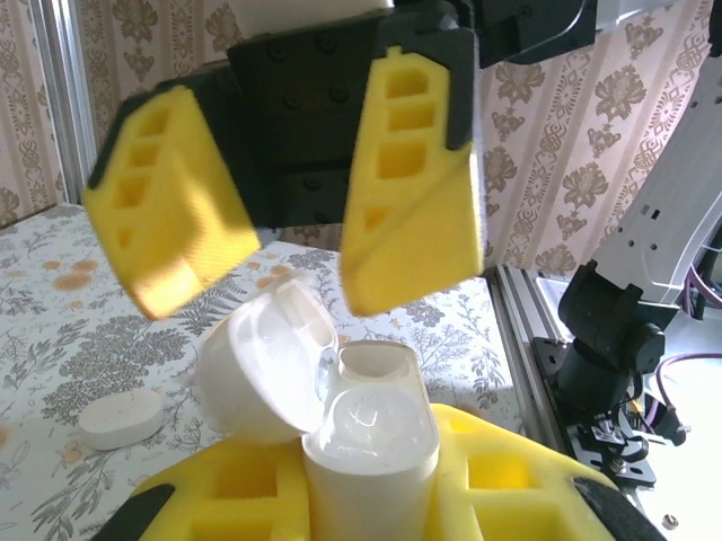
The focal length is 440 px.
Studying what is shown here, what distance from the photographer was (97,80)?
68.8 centimetres

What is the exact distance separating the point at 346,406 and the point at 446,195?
4.4 centimetres

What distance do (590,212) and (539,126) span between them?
161 millimetres

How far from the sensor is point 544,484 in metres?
0.061

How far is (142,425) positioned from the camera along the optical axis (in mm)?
342

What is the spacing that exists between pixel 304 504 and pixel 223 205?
0.099 meters

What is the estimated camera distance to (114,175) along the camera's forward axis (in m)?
0.113

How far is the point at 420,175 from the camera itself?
0.089 metres

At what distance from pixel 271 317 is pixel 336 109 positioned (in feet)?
0.301

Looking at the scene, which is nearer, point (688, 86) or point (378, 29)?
point (378, 29)

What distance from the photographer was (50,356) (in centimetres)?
41.8

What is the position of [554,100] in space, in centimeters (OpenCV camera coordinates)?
(27.0, -24.3, 62.1)

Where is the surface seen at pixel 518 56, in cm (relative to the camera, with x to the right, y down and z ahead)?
(7.4, -10.3, 20.9)

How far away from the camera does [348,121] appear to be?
145 mm

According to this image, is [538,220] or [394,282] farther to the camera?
[538,220]

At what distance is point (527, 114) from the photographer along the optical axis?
0.633 meters

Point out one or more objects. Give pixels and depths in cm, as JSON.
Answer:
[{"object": "white charging case", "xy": [368, 445], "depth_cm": 6.4}]

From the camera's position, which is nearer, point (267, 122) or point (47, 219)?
point (267, 122)
